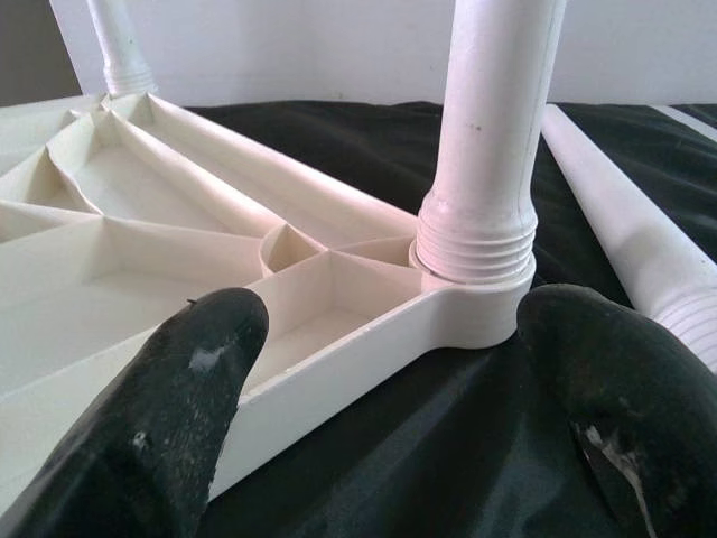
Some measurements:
lens-to-point at (462, 269) distance: 17.5 cm
depth at the point at (239, 387): 8.1 cm
3D dist the point at (394, 430) to the point at (522, 101): 12.0 cm
Euclidean the point at (462, 269)–the point at (353, 497): 8.8 cm
farther item, the point at (522, 101) vs the point at (524, 332): the point at (522, 101)
estimated 3D distance, the point at (239, 387) to the point at (524, 332): 5.8 cm
farther of the point at (115, 136) and the point at (353, 497): the point at (115, 136)
measured depth of the point at (394, 430): 16.0 cm
